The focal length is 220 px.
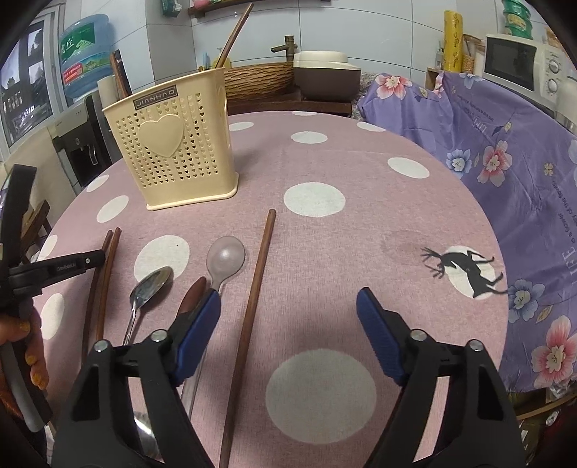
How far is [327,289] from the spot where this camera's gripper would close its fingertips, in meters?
0.054

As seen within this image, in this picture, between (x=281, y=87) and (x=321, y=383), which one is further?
(x=281, y=87)

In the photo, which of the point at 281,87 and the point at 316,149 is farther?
the point at 281,87

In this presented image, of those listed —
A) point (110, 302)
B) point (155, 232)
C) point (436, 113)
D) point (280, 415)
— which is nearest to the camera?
point (280, 415)

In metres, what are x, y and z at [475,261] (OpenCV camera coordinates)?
(0.201, 0.031, 0.174)

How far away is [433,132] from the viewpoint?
0.606 m

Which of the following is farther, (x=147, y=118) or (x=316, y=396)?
(x=147, y=118)

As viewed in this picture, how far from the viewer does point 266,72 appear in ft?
2.132

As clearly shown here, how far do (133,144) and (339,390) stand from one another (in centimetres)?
30.6

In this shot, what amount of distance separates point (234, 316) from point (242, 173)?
0.219 meters

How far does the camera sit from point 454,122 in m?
0.621

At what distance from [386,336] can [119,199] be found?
41.5 centimetres

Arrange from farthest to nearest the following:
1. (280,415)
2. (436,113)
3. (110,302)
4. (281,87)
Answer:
(281,87) > (436,113) > (110,302) > (280,415)

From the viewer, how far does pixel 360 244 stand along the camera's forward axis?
205 mm

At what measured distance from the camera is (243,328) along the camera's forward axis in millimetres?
150

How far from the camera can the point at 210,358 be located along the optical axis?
0.134 metres

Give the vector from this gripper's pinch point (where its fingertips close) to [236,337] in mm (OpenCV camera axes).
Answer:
(-39, 40, 17)

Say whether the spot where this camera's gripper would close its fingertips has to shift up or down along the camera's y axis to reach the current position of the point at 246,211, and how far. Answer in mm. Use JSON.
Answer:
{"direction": "up", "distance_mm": 61}

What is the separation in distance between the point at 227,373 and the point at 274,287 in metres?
0.079

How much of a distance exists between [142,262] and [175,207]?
0.304 feet

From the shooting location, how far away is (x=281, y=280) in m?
0.181

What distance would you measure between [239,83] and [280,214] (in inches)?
27.74

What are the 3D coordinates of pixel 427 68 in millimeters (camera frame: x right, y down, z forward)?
(764, -905, 785)

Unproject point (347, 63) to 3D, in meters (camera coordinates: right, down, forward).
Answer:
(0.192, -0.554, 0.552)

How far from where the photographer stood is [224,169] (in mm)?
247

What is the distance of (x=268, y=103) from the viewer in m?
0.685

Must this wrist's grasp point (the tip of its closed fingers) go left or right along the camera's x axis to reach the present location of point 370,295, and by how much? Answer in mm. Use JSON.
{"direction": "right", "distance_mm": 38}
